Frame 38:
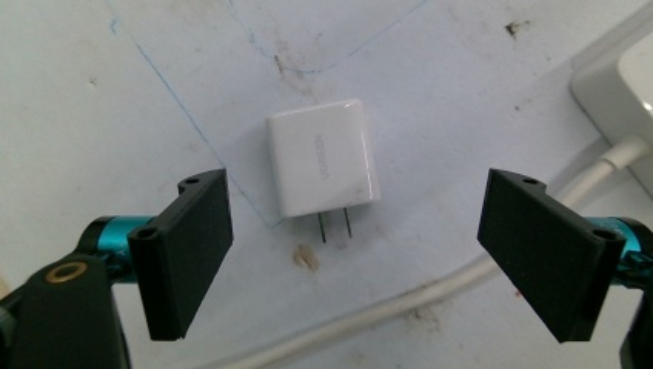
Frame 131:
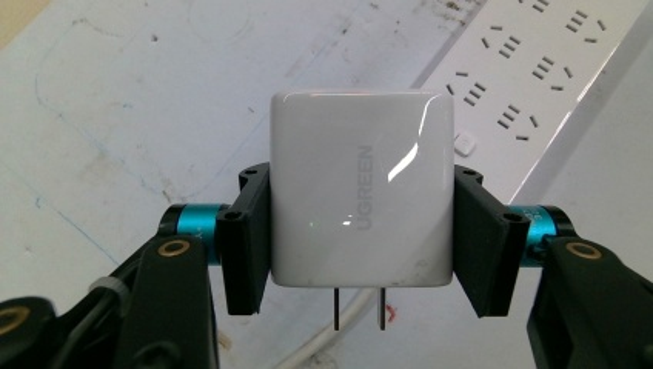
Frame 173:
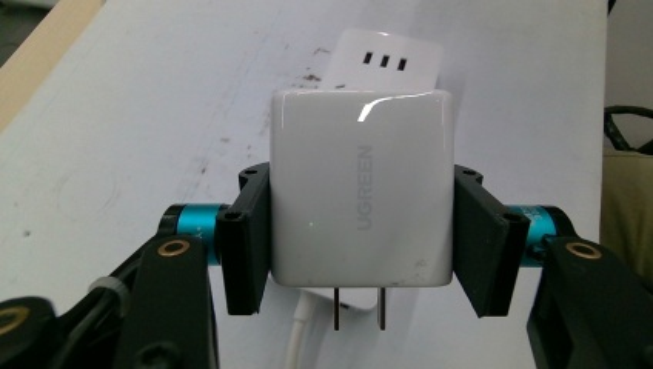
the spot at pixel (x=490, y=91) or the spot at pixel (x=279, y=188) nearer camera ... spot at pixel (x=279, y=188)
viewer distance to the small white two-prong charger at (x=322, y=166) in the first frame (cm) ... 15.1
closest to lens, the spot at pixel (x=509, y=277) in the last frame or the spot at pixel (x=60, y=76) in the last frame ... spot at pixel (x=509, y=277) in the last frame
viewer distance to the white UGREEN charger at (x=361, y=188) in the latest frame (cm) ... 8.9
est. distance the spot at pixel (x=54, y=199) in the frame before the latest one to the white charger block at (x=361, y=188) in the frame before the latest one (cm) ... 25.8
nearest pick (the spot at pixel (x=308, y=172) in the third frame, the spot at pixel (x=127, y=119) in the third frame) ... spot at pixel (x=308, y=172) in the third frame
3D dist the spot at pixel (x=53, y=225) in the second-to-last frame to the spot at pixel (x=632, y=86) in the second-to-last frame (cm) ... 43.0
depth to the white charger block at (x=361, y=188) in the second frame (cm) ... 9.0
